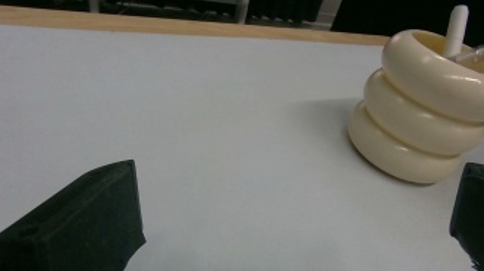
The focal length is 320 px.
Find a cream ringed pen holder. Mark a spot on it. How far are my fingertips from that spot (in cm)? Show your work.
Where the fingertips would meet: at (292, 182), depth ≈ 11.4 cm
Cream ringed pen holder: at (430, 104), depth ≈ 22.5 cm
Ahead = object depth − fingertip depth = 22.5 − 11.4 = 11.1 cm
Right of the fingertips ≈ 10.7 cm
Down from the fingertips ≈ -4.8 cm
Straight-line distance = √(ahead² + right² + down²) = √(11.1² + 10.7² + (-4.8)²) = 16.1 cm
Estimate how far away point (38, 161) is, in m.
0.19
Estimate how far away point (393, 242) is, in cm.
21.5
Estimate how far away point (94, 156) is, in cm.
20.1
